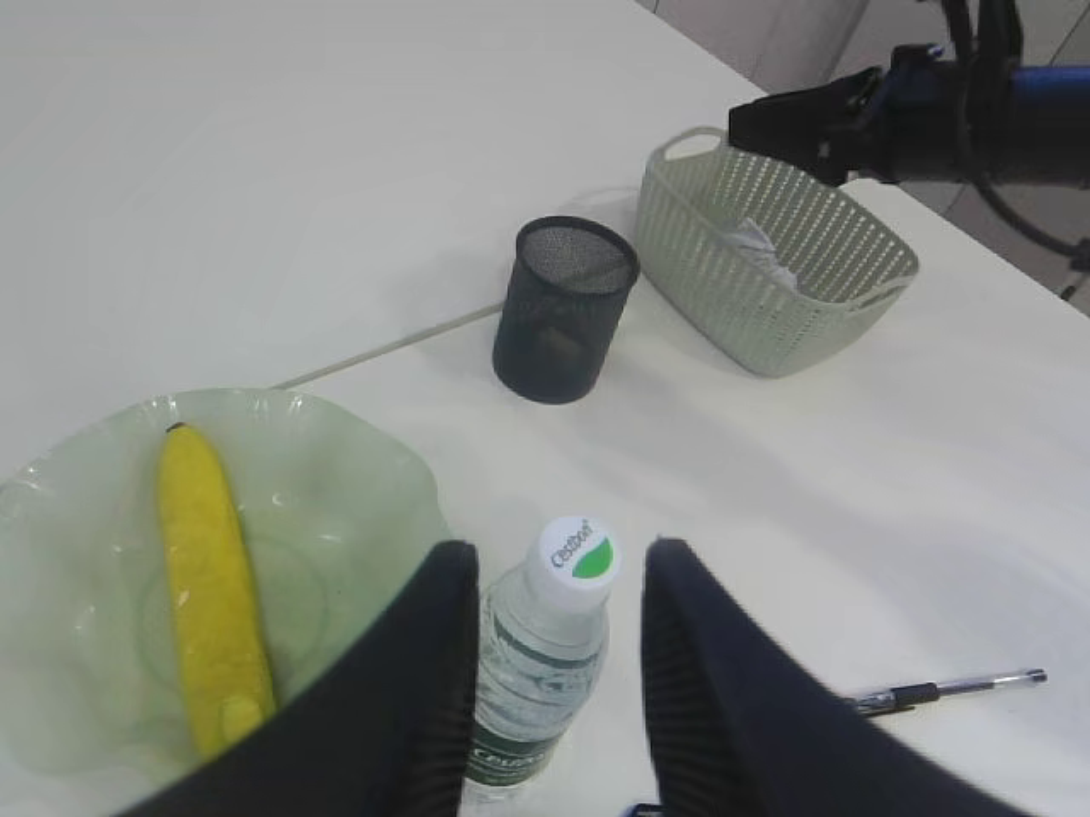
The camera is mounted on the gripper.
In the camera view, does sliding the bottle cap seen at (573, 565) away from the banana mean moving it right or left? right
To centre the banana by trimming the frame, which side should I trim, right or left? right
The plate seen at (338, 502) lands on which side, left or right, if the image is flipped top-to-bottom? left
Which way, right or left, is the correct direction to pan the camera to centre the plate seen at (338, 502)? left
